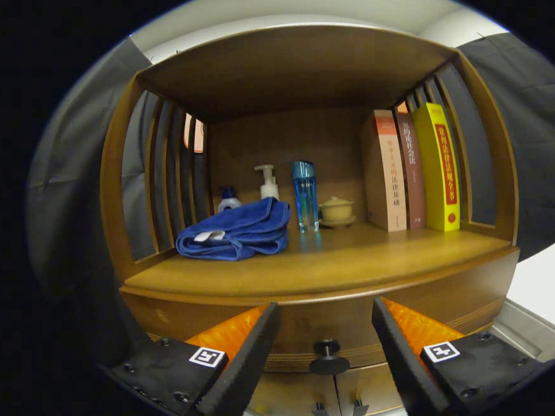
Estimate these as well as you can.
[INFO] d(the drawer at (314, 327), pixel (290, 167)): 451mm
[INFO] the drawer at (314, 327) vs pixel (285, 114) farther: pixel (285, 114)
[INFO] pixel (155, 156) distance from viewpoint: 330mm
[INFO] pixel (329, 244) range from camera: 323mm
